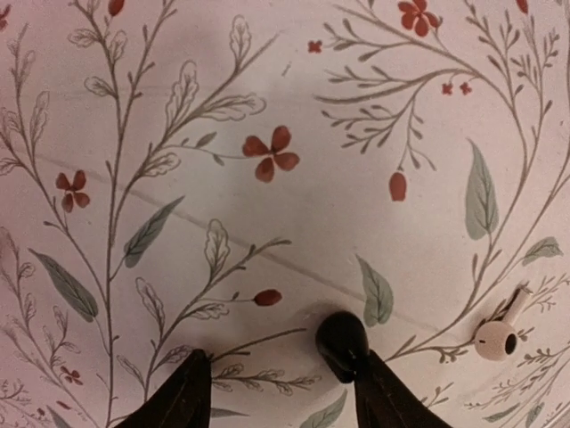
[INFO] depth reading for the surface at 185,296: 8.8 centimeters
[INFO] the surface at 185,296 → the surface at 252,408 length: 5.6 centimeters
[INFO] estimated depth of the surface at 191,30: 6.9 centimeters
[INFO] straight-line distance the surface at 227,153 to the surface at 143,279: 4.7 centimeters
